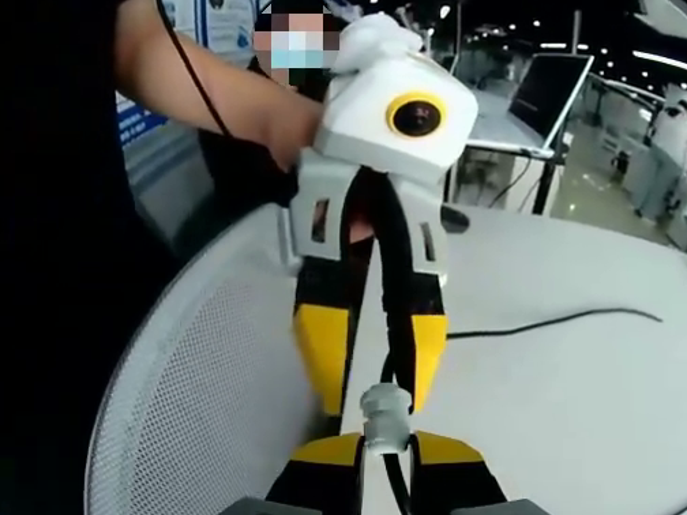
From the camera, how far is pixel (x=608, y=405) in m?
0.202 metres
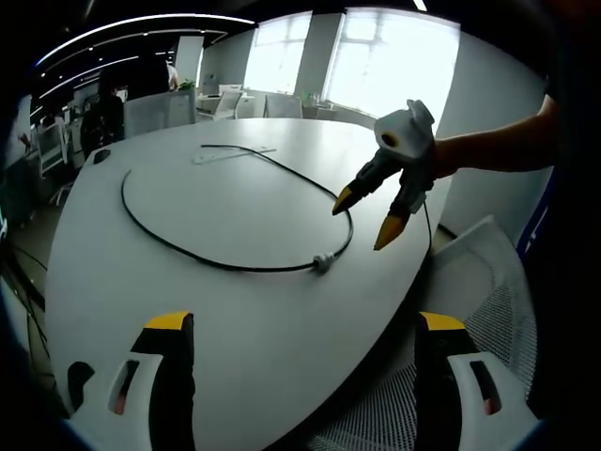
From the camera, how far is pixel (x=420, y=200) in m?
0.247 metres
